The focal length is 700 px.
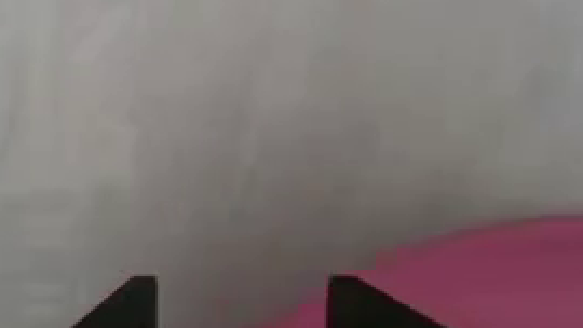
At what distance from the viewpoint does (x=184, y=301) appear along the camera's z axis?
0.15 meters

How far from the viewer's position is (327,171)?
0.16 meters

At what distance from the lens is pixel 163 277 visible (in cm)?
15.3

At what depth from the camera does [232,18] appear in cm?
15.3

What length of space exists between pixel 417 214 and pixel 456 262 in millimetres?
13

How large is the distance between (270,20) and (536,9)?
58 millimetres

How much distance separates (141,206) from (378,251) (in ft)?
0.18

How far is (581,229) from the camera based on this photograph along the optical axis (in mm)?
157

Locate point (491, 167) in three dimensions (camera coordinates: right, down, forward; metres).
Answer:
(0.043, 0.001, 0.164)

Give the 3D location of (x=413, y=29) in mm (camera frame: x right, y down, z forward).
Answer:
(26, -29, 159)

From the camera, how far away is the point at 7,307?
0.15 metres

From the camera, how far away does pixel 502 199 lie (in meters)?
0.17

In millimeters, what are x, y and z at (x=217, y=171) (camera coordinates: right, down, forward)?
(-17, 2, 154)

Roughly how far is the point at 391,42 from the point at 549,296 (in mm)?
65

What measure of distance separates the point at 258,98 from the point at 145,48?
2.7 centimetres

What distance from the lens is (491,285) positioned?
159 millimetres

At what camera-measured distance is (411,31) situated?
0.523 feet

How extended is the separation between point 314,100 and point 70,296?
0.07m
